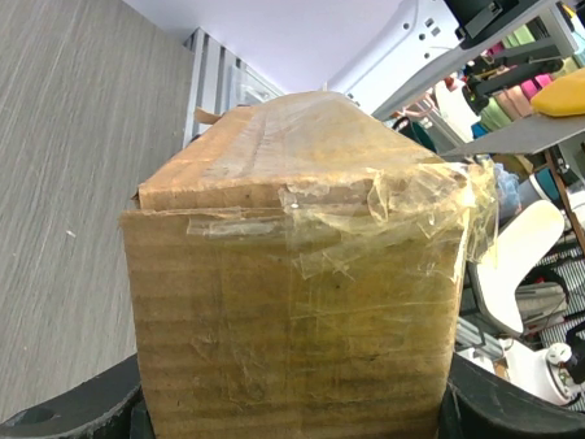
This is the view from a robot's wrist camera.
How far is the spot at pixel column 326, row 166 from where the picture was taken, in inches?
Approximately 4 in
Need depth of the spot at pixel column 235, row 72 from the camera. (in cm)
Approximately 78 cm
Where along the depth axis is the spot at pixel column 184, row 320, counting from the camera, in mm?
Approximately 86 mm
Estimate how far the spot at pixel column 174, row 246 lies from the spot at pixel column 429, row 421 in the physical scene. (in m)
Approximately 0.06 m
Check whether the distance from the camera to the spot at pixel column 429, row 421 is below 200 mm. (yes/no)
Yes
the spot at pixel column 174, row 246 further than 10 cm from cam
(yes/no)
No
